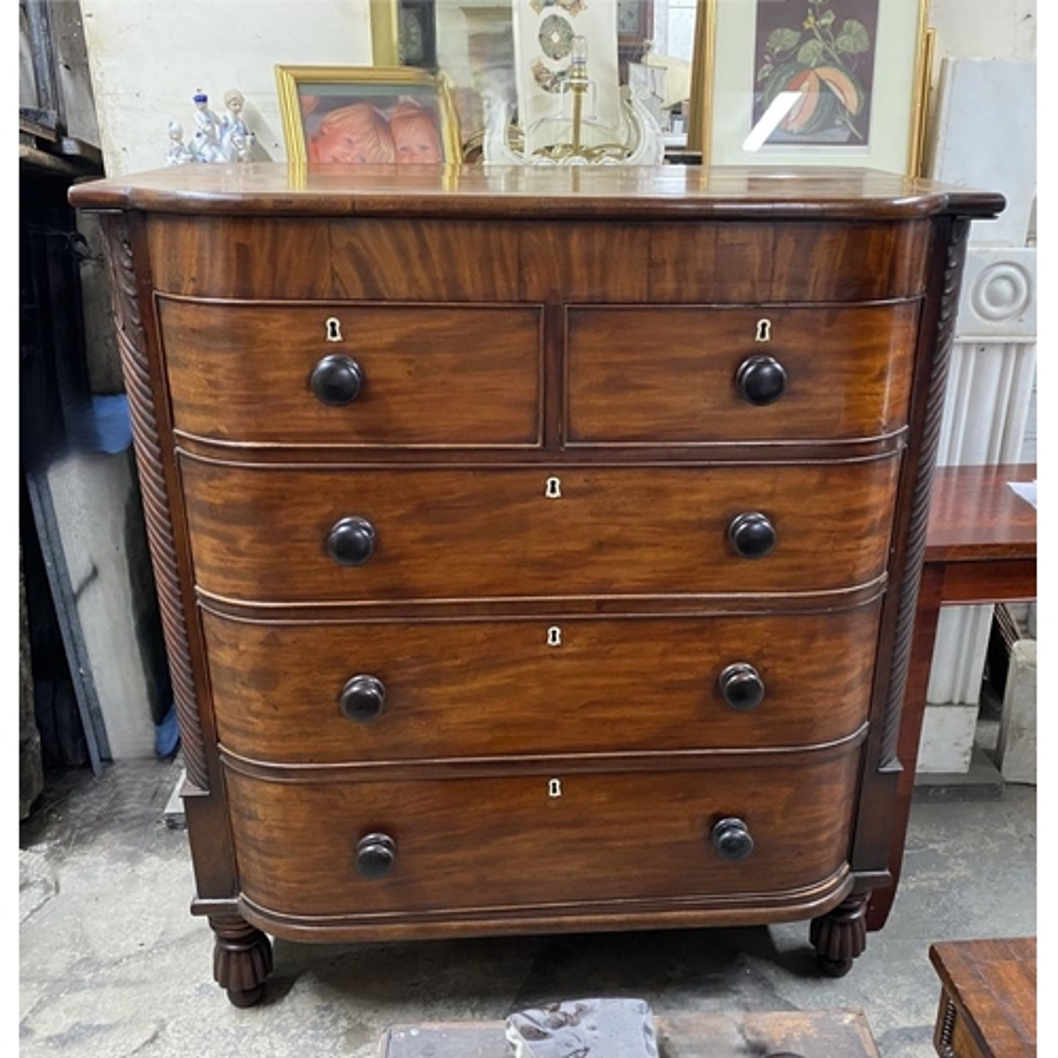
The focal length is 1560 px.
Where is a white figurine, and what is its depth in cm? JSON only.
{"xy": [212, 134], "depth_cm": 267.9}
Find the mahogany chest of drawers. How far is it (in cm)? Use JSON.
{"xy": [536, 540], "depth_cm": 217.1}
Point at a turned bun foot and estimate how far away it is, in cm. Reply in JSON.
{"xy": [240, 959], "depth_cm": 243.5}
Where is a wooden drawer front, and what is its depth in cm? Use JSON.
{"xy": [536, 257], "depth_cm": 204.5}
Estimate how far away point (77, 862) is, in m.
2.789
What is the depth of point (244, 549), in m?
2.154
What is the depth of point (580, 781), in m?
2.311
